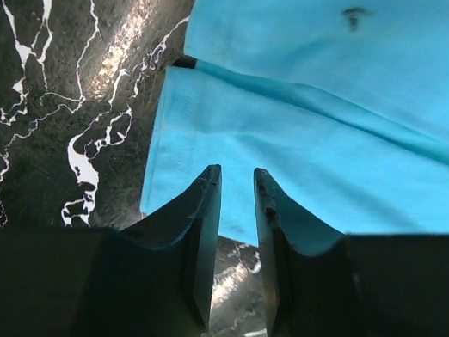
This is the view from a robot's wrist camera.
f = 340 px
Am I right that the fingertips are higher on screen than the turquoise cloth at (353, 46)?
No.
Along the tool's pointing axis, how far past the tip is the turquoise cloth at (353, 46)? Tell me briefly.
Approx. 5.3 centimeters.
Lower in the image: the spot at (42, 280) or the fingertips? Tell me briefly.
The spot at (42, 280) is lower in the image.
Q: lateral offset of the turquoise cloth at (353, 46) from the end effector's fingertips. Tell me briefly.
For the turquoise cloth at (353, 46): 5.5 centimeters right.
